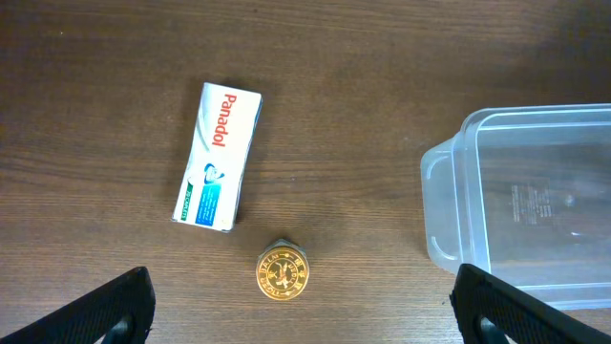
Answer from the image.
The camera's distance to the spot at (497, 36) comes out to 32.5cm.
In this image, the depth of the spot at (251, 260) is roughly 28.1cm.
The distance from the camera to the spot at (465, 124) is 21.0cm.
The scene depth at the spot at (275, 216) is 28.7cm.
